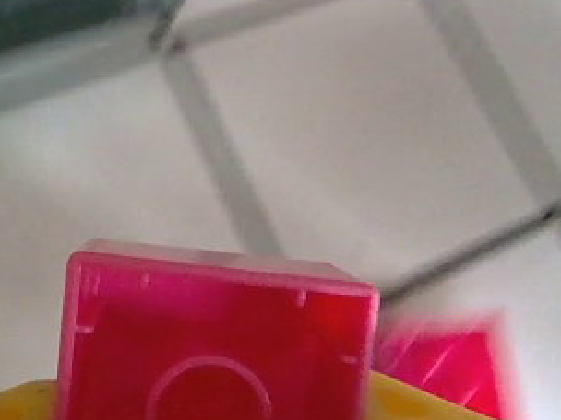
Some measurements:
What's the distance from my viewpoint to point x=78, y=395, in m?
The camera is 0.069 m from point x=78, y=395.
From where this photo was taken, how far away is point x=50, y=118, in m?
Approximately 0.211 m.
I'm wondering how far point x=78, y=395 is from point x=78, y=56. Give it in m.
They're about 0.169 m apart.
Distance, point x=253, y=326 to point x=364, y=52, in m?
About 0.192 m apart.
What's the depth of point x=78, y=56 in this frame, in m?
I'd say 0.218 m.
